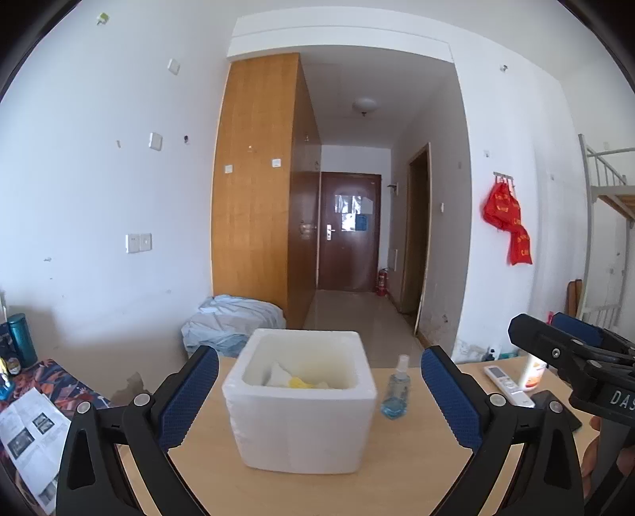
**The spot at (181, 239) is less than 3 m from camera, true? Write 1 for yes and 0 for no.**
1

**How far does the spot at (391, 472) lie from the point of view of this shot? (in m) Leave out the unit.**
0.26

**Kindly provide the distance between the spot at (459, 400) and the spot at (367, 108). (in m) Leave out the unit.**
3.03

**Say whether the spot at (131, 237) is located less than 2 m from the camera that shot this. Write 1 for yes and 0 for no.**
1

